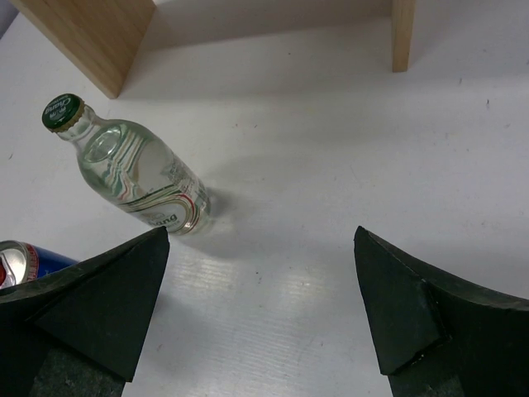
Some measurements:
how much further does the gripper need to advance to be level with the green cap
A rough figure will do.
approx. 8 centimetres
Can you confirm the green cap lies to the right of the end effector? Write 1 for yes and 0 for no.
0
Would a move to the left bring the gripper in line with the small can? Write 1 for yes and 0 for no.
1
